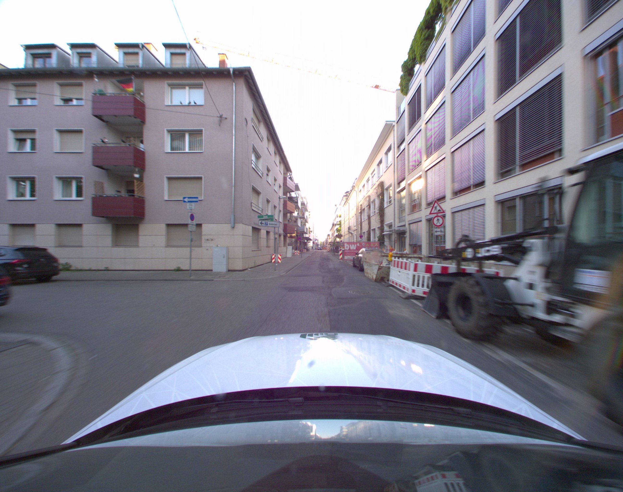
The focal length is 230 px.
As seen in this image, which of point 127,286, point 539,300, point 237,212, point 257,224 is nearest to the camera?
point 539,300

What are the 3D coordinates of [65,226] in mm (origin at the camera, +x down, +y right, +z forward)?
(-1059, -14989, 13981)

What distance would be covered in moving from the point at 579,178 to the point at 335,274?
33.7ft

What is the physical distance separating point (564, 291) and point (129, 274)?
643 inches

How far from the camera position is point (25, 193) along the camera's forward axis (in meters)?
14.4

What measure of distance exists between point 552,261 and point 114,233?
731 inches

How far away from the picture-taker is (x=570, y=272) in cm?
257

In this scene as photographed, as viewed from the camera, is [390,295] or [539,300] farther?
[390,295]

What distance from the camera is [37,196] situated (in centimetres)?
1605

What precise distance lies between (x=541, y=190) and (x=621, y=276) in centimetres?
112

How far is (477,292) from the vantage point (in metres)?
3.54

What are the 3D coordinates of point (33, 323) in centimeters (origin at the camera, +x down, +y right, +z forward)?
(164, -597, 493)

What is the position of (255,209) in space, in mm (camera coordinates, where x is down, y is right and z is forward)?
(-2552, -4380, 17008)

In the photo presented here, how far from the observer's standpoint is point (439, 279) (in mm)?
5014

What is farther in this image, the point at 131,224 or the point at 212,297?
the point at 131,224

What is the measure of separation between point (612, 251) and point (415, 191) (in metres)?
16.9

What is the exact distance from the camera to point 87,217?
44.9 feet

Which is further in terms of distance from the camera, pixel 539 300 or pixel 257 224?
pixel 257 224

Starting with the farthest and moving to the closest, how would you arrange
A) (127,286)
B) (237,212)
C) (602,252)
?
(237,212)
(127,286)
(602,252)

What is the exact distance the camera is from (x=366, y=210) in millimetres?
36778

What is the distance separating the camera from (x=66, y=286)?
926cm

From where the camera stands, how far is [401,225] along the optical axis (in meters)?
20.8

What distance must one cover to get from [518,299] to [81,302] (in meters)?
10.2
